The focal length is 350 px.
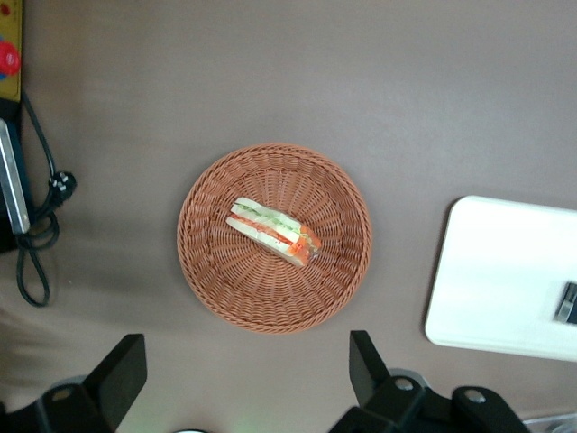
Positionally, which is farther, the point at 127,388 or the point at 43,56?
the point at 43,56

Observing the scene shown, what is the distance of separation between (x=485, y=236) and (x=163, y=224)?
1.776ft

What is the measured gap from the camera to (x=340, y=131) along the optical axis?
1.829 ft

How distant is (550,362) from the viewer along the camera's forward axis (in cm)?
64.0

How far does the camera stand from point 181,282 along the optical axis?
588mm

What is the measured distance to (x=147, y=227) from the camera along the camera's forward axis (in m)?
0.571

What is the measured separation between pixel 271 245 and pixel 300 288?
144mm

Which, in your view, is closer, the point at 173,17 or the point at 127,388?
the point at 127,388

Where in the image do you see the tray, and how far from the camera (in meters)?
(505, 280), 0.609 meters

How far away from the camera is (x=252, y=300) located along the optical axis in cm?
57.8

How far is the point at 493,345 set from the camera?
62.8cm

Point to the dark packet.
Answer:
(567,304)

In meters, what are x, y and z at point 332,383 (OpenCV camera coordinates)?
(0.075, 0.294, 0.630)

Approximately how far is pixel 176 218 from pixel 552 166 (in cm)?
63.0

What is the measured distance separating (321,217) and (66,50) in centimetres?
46.3

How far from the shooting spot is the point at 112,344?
1.972ft

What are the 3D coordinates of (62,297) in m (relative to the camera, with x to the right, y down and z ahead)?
(-0.384, 0.128, 0.584)

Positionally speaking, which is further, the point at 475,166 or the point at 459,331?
the point at 459,331

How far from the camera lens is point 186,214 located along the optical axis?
518mm
